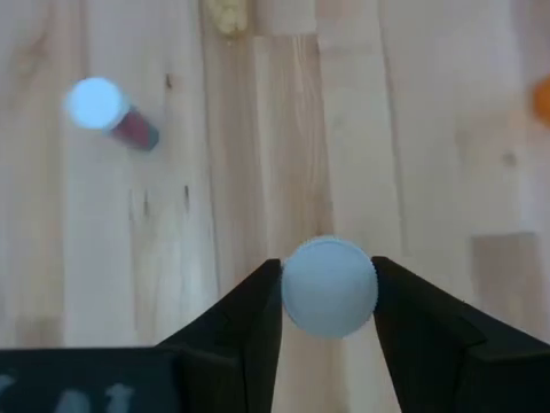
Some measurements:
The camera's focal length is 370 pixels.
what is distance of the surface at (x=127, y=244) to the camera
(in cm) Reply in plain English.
The camera sees the surface at (x=127, y=244) at a depth of 24.1 centimetres.
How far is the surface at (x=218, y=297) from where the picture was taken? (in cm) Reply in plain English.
The range from the camera to the surface at (x=218, y=297) is 23.6 centimetres.
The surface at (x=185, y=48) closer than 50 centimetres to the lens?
yes
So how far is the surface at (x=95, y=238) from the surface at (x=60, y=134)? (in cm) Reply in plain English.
Measured in 3D, the distance from the surface at (x=95, y=238) to the surface at (x=60, y=134) is 7.4 centimetres.
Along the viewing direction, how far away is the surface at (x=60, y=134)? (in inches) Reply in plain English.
Measured from the camera, the surface at (x=60, y=134) is 9.9 inches away.
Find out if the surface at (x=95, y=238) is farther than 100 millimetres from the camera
yes
